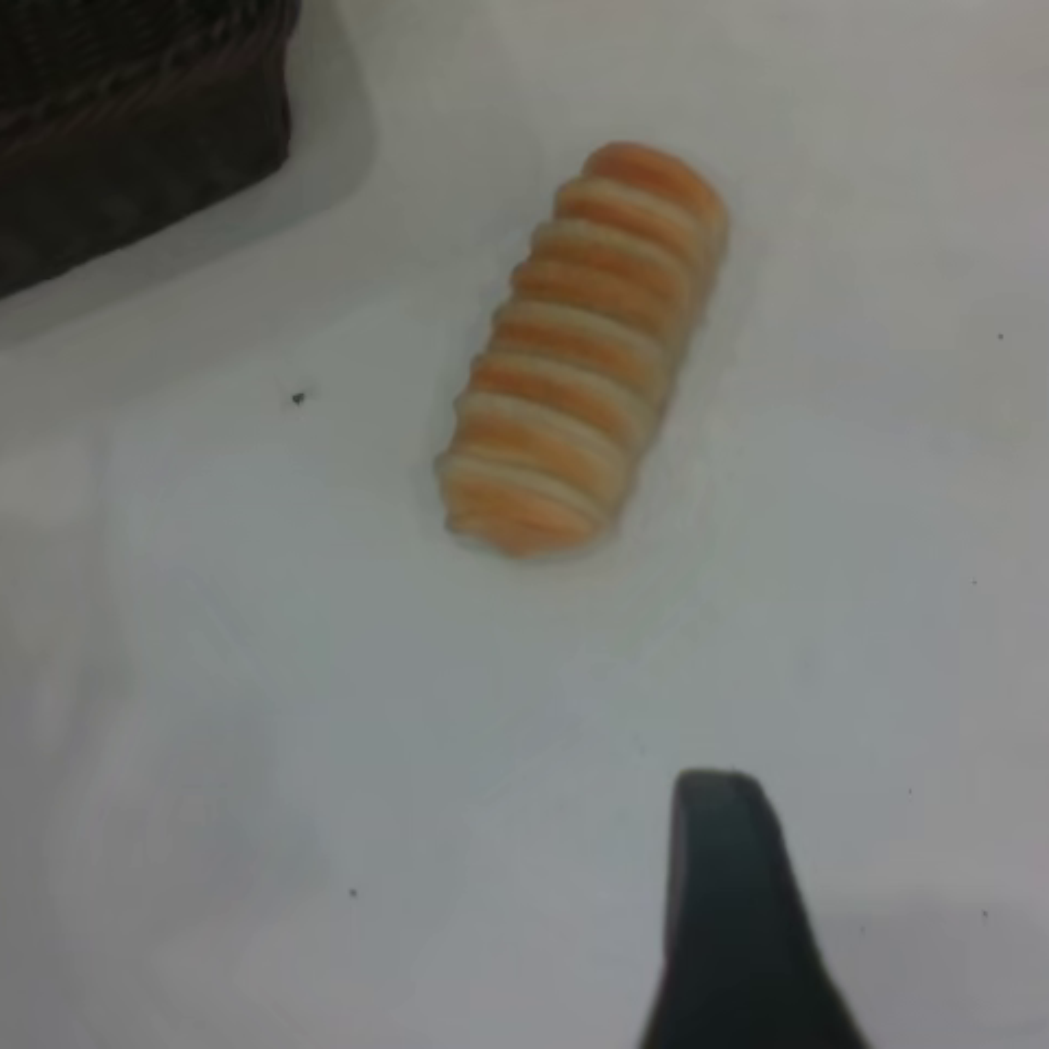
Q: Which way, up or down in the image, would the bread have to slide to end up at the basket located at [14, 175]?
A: up
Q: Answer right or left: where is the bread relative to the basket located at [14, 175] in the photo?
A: right
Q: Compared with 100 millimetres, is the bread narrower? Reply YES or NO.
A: YES
